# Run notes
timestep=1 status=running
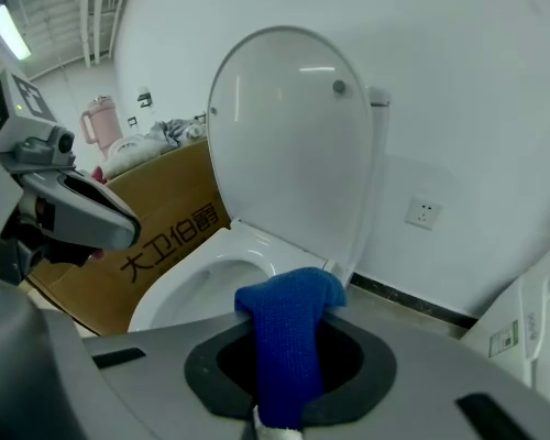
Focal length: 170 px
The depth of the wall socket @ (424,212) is thirty-five centimetres.
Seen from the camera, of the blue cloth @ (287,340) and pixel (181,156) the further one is pixel (181,156).
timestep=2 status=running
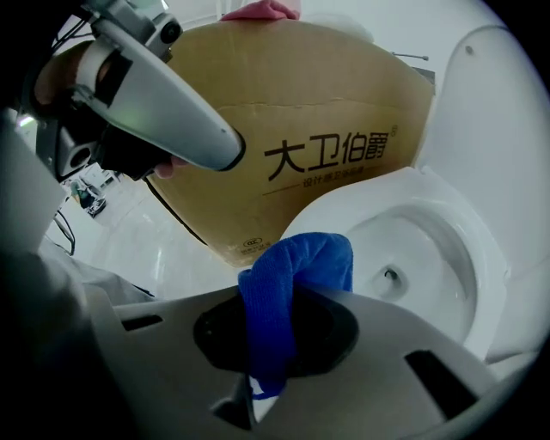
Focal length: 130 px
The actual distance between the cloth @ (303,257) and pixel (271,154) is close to twenty centimetres.
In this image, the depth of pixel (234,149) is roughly six centimetres.
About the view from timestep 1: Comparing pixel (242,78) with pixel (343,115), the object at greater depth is pixel (242,78).
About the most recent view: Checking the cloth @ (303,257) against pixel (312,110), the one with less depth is the cloth @ (303,257).
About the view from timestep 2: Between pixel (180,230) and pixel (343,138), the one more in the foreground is pixel (343,138).
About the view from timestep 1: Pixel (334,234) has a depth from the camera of twenty-seven centimetres.
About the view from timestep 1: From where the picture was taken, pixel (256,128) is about twenty-seven centimetres away.
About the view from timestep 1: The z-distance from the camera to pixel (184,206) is forty-nine centimetres.
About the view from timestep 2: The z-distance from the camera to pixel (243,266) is fifty-four centimetres.
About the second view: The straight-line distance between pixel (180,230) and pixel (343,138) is ninety-one centimetres.
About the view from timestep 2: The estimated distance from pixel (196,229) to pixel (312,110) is thirty-seven centimetres.
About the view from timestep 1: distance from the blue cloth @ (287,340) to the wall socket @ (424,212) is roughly forty-nine centimetres
